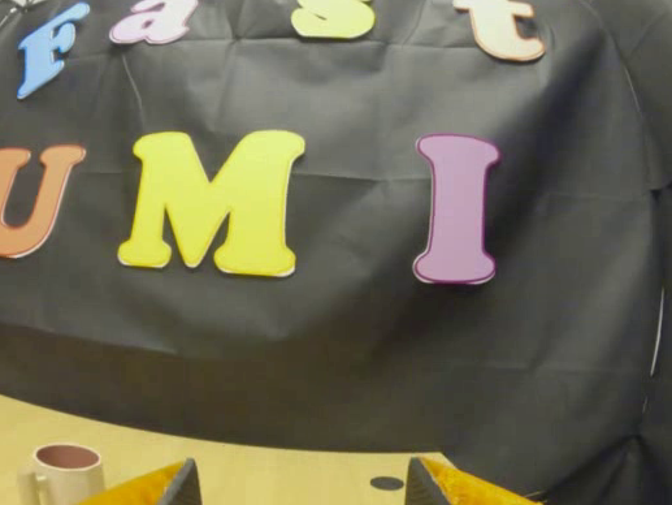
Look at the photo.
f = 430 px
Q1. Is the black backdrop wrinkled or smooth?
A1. Wrinkled

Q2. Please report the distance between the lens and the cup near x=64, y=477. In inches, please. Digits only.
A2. 11.6

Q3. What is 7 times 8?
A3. 56

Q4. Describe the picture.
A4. A gripper with orange fingers faces a light wooden table with a mug on it, in front of a black backdrop decorated with colourful cut-out letters.

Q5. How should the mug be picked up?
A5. Grip it gently by its handle or rim and keep it upright.

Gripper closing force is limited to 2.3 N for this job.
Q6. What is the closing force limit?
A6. 2.3 N

